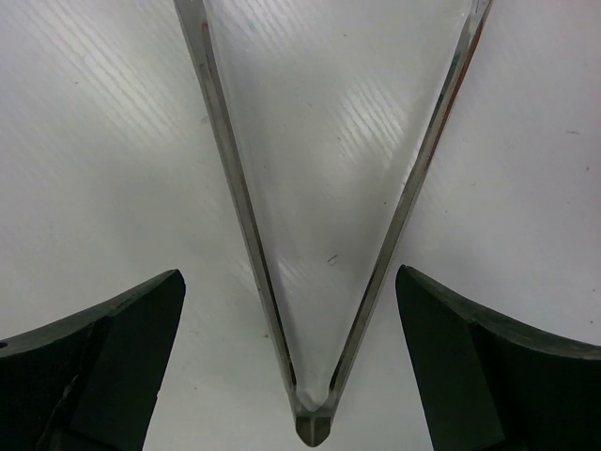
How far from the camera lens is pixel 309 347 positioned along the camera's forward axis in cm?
20.6

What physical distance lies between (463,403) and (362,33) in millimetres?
147

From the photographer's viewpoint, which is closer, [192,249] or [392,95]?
[392,95]

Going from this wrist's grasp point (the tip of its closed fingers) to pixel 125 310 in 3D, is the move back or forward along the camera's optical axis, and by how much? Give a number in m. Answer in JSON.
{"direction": "back", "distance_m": 0.049}

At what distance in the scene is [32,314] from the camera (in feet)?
0.69

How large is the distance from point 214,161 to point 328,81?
0.07 meters

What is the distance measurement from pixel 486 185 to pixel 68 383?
178 mm

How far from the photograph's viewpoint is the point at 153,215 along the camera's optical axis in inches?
7.42

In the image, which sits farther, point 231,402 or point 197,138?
point 231,402

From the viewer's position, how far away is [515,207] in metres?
0.18

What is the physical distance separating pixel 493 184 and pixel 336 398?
0.14 m

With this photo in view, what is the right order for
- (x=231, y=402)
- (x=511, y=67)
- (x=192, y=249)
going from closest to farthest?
(x=511, y=67)
(x=192, y=249)
(x=231, y=402)

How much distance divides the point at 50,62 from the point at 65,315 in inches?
5.23

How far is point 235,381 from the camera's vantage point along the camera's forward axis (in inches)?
8.48

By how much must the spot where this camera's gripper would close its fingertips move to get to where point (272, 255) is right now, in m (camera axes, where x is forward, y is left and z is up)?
(0.042, 0.010, 0.005)

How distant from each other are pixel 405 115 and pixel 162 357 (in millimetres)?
142

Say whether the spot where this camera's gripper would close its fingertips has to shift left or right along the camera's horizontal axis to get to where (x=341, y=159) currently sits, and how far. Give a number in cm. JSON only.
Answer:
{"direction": "right", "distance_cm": 2.4}

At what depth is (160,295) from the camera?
0.12m

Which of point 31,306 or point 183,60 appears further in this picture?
point 31,306

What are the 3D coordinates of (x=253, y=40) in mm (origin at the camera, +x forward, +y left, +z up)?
(163, 22, 83)

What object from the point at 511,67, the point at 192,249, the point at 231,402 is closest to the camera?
the point at 511,67

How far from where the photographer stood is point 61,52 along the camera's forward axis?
16.8 centimetres

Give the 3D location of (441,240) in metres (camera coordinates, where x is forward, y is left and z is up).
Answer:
(0.185, -0.070, -0.006)

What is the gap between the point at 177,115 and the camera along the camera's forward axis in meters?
0.17

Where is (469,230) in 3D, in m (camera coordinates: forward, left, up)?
(0.184, -0.083, -0.001)

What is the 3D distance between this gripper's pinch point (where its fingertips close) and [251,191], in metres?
0.05

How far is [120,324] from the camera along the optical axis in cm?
9.8
